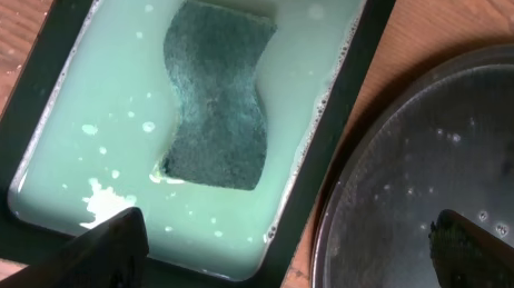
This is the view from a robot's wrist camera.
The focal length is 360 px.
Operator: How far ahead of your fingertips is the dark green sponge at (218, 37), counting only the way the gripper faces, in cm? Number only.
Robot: 14.8
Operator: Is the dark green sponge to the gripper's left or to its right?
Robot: left
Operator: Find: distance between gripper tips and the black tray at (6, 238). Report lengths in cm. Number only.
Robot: 20.6
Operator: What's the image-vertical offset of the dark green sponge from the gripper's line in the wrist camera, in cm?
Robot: up by 0.9
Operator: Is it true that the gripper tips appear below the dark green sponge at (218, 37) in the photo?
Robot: yes
